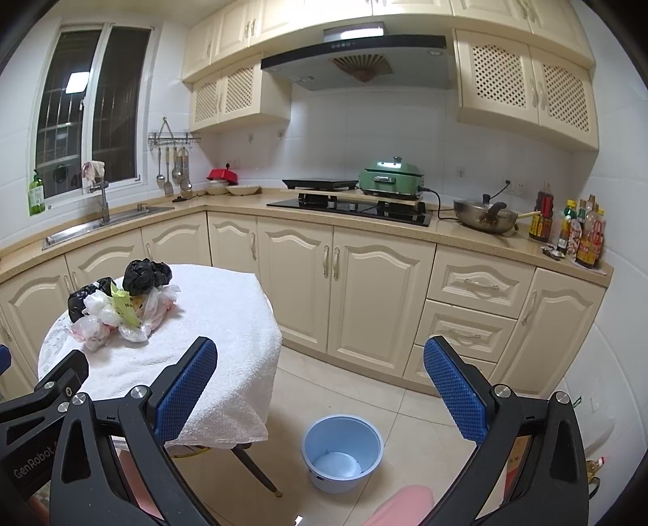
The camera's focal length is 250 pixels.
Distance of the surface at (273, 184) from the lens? About 68.6 inches
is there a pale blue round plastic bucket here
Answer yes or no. Yes
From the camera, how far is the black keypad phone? No black keypad phone in view
